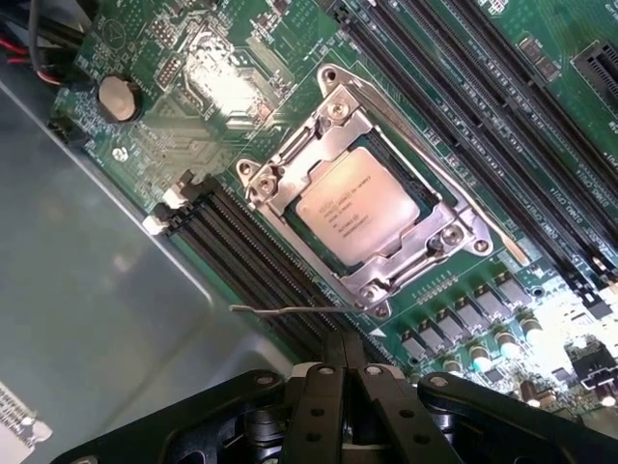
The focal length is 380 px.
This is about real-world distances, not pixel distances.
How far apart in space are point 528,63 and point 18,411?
204 mm

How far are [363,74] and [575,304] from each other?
130 millimetres

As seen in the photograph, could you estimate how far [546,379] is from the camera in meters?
0.175

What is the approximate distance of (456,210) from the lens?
0.509 ft

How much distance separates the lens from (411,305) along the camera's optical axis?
0.588 feet

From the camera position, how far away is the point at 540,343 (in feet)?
0.553

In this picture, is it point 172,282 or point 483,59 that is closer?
point 483,59

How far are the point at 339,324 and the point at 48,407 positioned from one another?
0.122 meters

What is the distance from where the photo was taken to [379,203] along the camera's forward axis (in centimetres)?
15.8

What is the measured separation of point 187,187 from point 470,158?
118 mm

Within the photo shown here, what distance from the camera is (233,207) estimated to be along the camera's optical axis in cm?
18.2

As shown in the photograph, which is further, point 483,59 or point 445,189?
point 445,189

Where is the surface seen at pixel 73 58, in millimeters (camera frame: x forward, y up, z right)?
(183, 86, -114)

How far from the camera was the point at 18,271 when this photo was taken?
143mm

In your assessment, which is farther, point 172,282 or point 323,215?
point 172,282

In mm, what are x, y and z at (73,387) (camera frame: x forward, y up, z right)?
(132, -53, -83)

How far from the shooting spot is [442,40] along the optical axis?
134 mm

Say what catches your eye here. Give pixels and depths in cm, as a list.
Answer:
- silvery cpu cover (290, 164): 16.4 cm
